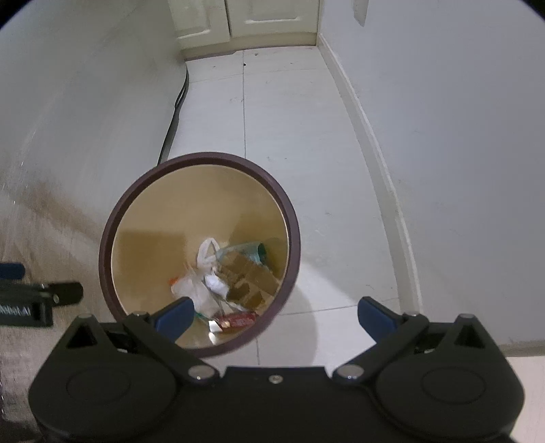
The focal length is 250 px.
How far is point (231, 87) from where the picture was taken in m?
0.73

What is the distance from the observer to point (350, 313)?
0.48 m

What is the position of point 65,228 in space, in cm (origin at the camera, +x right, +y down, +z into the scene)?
(-32.0, -1.3, 28.1)

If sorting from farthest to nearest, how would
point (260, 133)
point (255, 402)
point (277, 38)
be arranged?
point (277, 38) > point (260, 133) > point (255, 402)

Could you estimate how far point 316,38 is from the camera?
799 millimetres

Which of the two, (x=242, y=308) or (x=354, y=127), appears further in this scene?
(x=354, y=127)

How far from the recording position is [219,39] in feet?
2.46

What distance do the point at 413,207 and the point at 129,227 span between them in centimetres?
47.9

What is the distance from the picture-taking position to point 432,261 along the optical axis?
1.250 feet

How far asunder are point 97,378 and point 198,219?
39.8 centimetres

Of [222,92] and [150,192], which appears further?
[222,92]

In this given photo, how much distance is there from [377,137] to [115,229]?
563 millimetres

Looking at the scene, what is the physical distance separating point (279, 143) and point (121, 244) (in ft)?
1.56

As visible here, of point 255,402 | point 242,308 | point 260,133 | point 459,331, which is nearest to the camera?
point 255,402

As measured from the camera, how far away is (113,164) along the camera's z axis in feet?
1.30

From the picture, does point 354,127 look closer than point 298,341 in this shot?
No

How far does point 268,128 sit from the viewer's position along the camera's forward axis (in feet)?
2.14

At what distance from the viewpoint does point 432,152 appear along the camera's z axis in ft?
1.12

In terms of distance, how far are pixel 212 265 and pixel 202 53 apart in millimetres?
880

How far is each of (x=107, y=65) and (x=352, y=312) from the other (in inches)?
27.36

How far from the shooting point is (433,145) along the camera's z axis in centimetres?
33.5

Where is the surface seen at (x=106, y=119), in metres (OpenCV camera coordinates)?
(-0.321, -0.219, 0.356)

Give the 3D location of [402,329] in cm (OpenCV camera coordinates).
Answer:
(4.3, 3.2, 7.7)
